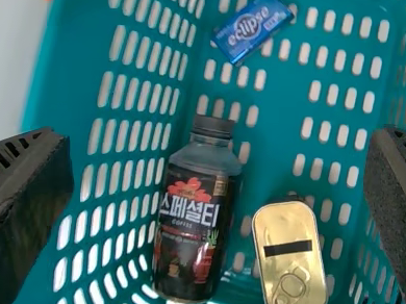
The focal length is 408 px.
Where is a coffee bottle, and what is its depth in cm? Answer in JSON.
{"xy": [194, 214], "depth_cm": 34.8}
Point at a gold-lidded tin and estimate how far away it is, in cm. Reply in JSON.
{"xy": [289, 259], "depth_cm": 35.6}
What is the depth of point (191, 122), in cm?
42.1
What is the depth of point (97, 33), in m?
0.260
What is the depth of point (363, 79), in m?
0.400
